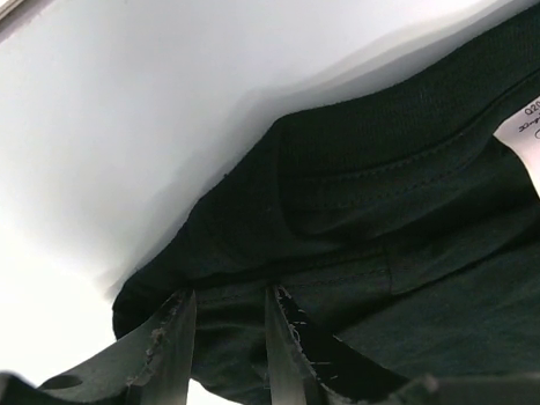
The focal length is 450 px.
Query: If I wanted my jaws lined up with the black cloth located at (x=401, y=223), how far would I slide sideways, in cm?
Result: 5.6 cm right or so.
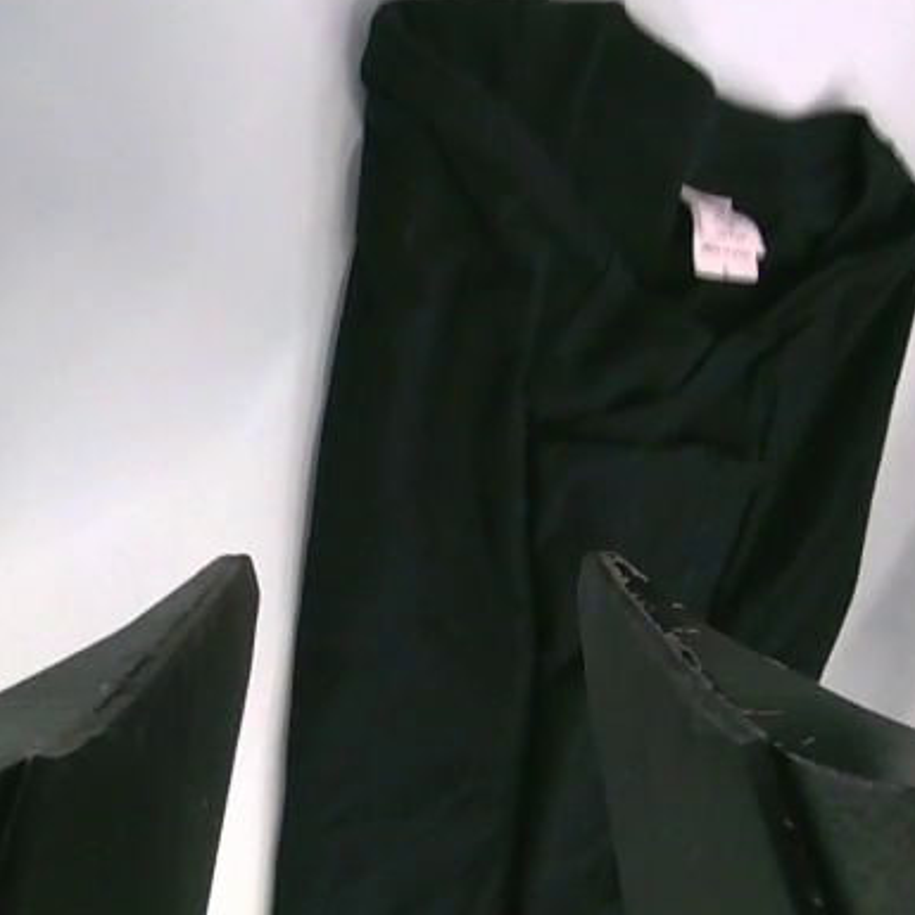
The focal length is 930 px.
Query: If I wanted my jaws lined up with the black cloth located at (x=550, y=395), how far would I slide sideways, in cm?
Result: 3.8 cm right or so.
